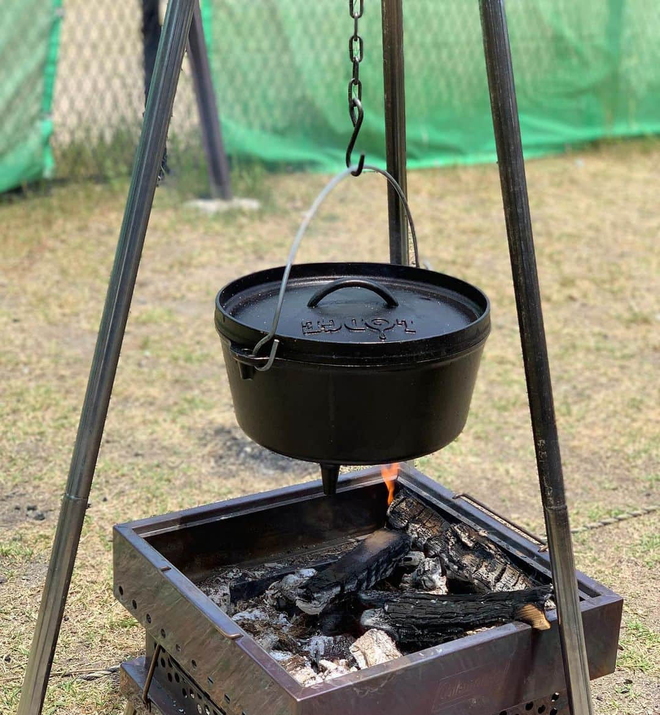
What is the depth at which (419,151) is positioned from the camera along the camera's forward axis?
7.96 m

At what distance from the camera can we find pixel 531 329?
1893 millimetres

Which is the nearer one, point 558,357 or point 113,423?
point 113,423

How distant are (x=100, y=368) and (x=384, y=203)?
5451mm

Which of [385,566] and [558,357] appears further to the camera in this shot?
[558,357]

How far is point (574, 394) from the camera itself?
442 centimetres

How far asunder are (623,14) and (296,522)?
23.2 ft

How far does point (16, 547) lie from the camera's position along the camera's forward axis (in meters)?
3.14

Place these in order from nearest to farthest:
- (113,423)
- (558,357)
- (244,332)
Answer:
(244,332) < (113,423) < (558,357)

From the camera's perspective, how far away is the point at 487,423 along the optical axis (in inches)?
163

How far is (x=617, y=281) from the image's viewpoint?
5.81 metres

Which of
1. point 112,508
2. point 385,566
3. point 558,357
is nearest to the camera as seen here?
point 385,566

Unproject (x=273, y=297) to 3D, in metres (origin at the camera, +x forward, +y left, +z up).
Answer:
(2.28, 0.13, 0.14)

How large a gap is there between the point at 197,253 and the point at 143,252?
1.05 feet

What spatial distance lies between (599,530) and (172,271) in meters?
3.20

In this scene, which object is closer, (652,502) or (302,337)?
(302,337)

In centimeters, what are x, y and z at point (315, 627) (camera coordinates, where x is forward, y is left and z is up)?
(228, 3, -62)

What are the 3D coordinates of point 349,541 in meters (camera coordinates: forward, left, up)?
(2.69, -0.05, -0.50)

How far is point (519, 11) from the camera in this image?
8.05 m

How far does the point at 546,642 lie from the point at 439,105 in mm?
6461

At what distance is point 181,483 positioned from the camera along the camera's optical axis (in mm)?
3580

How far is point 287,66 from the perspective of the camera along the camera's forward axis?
7.33 meters

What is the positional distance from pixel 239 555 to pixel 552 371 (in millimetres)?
2514
